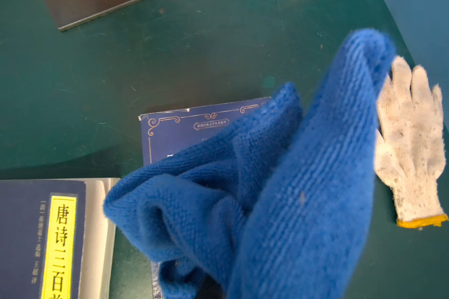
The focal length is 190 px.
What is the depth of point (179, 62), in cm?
23.4
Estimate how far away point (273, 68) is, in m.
0.25
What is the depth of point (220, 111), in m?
0.23
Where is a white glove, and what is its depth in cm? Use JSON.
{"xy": [412, 147], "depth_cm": 25.1}
